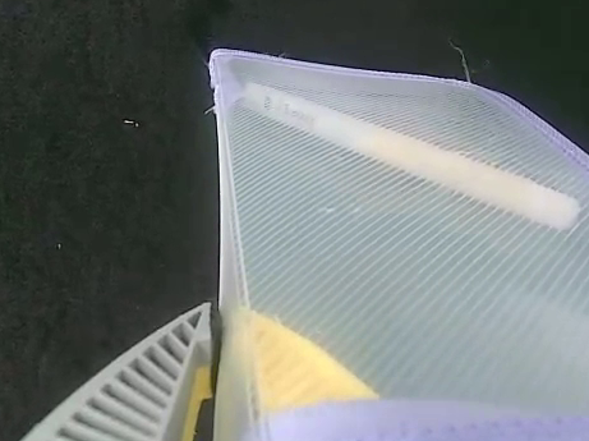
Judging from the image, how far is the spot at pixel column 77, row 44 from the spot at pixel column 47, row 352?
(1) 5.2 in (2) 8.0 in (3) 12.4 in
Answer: (1) 5.2 in
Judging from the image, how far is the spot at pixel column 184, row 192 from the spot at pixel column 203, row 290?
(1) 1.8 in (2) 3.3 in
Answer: (1) 1.8 in
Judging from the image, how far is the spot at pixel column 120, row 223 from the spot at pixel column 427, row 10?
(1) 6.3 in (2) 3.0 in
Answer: (1) 6.3 in
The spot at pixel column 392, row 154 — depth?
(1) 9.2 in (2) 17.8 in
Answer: (1) 9.2 in
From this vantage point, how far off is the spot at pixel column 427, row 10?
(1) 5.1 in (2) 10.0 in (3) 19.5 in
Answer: (2) 10.0 in
